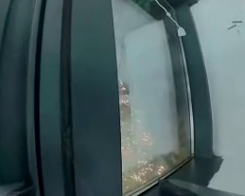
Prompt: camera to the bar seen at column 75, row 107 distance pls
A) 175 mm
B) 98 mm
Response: B) 98 mm

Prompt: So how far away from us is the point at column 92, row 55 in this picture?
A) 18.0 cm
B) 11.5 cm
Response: B) 11.5 cm

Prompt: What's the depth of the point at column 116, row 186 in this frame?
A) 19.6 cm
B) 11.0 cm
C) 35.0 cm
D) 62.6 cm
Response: B) 11.0 cm

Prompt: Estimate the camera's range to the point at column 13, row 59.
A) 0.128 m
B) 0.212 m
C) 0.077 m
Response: C) 0.077 m

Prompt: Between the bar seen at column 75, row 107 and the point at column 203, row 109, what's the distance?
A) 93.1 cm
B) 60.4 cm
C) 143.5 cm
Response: B) 60.4 cm

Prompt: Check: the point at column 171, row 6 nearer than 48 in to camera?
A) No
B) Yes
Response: B) Yes

